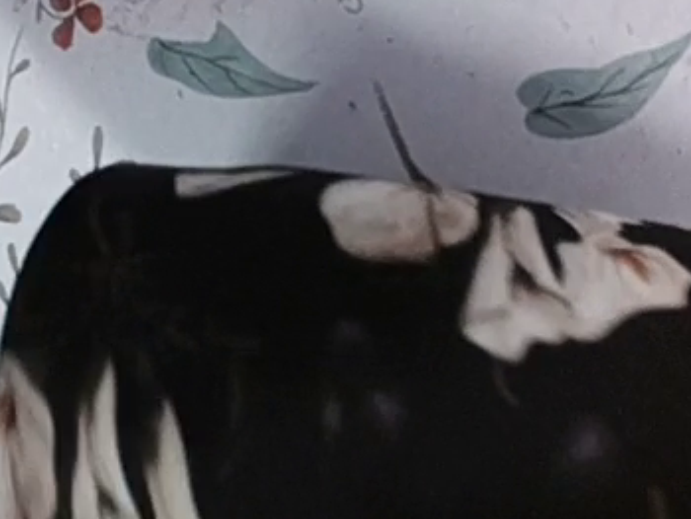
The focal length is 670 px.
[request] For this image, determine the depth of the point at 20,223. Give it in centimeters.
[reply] 12.8 centimeters.
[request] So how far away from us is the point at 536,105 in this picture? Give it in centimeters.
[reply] I'd estimate 8.9 centimeters.
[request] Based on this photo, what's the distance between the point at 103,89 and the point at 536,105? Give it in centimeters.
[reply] Around 7.6 centimeters, point to point.
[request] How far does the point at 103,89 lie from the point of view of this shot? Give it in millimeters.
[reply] That's 115 millimeters.
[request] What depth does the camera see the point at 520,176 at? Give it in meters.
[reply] The camera is 0.091 meters from the point at 520,176.
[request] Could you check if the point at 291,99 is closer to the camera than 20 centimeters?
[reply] Yes.
